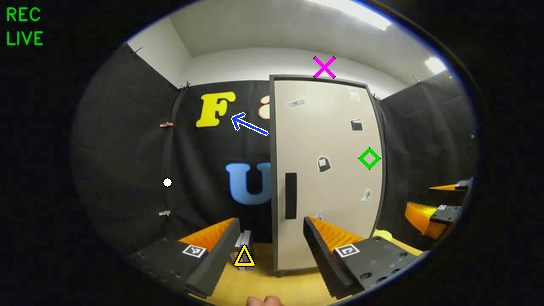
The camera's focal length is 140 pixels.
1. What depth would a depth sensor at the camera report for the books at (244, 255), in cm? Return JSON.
{"answer_cm": 46}
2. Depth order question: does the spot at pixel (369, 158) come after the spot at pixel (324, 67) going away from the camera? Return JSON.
{"answer": false}
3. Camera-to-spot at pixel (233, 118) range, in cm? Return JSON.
{"answer_cm": 87}
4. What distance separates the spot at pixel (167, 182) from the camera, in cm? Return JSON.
{"answer_cm": 75}
